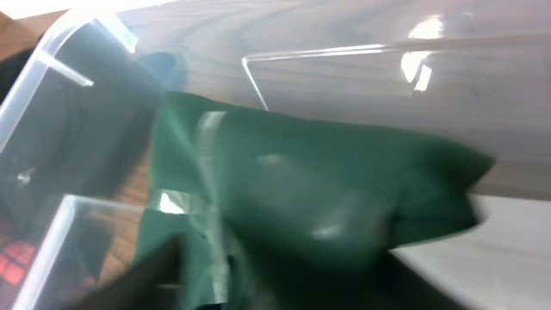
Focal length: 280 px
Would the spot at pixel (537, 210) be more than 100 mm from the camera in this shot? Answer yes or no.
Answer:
yes
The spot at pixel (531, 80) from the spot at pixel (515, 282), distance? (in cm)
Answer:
I get 12.3 cm.
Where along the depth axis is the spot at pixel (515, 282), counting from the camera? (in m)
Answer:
It's about 0.134 m away.
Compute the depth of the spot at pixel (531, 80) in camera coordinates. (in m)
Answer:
Somewhere near 0.173 m.
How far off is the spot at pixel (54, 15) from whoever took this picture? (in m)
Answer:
I'd say 0.489 m.
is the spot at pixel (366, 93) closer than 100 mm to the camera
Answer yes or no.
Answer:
no
